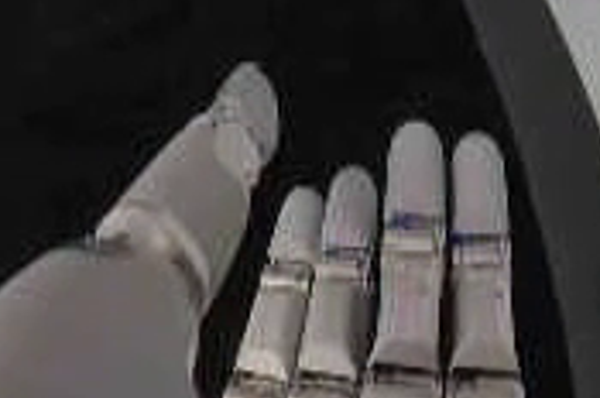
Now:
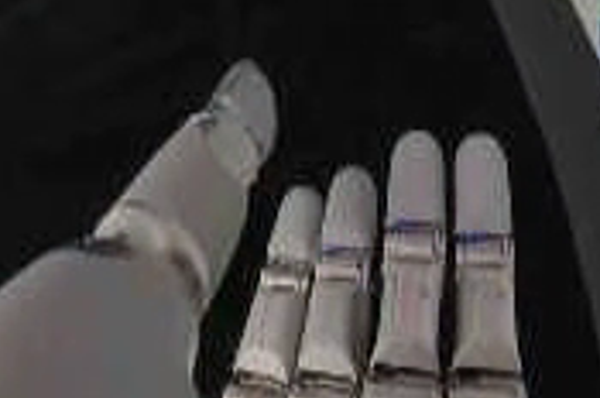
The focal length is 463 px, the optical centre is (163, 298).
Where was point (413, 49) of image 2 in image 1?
[378, 22]
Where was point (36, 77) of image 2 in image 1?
[6, 47]
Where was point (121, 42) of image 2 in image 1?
[91, 13]
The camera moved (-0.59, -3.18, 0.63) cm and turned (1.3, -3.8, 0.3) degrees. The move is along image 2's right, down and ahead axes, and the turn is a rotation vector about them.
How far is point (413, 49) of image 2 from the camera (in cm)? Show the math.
Match in image 1: (378, 22)
Lens distortion: too large to triangulate
Estimated depth ~ 65.8 cm
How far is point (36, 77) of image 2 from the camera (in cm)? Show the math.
Match in image 1: (6, 47)
Lens distortion: too large to triangulate
Estimated depth ~ 103.8 cm
